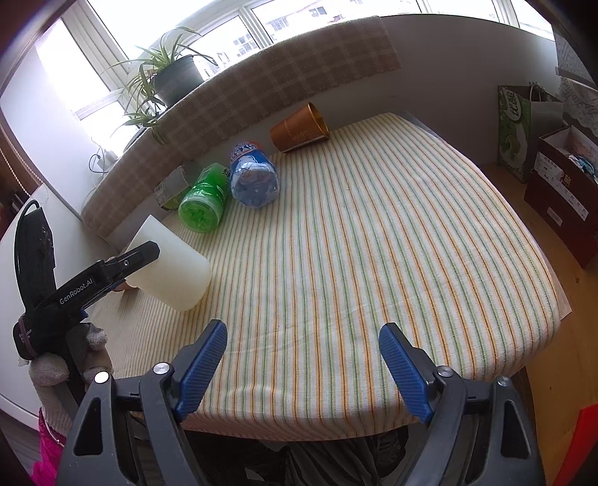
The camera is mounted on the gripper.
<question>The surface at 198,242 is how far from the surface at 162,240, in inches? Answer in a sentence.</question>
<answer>Measured point to point, the surface at 162,240 and the surface at 198,242 are 5.4 inches apart.</answer>
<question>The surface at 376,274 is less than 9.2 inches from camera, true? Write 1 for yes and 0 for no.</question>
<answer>1</answer>
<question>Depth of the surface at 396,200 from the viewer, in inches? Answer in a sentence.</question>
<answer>The distance between the lens and the surface at 396,200 is 8.6 inches.</answer>
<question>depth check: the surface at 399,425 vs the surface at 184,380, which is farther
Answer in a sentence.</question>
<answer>Of the surface at 399,425 and the surface at 184,380, the one with the larger depth is the surface at 399,425.</answer>
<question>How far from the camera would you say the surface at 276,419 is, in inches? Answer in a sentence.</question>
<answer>Measured from the camera, the surface at 276,419 is 5.9 inches away.</answer>
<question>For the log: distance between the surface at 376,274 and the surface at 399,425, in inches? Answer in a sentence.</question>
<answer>A string stretched from the surface at 376,274 to the surface at 399,425 would measure 5.1 inches.</answer>
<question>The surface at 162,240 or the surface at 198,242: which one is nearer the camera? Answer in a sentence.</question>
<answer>When the surface at 162,240 and the surface at 198,242 are compared by distance to the camera, the closer is the surface at 162,240.</answer>
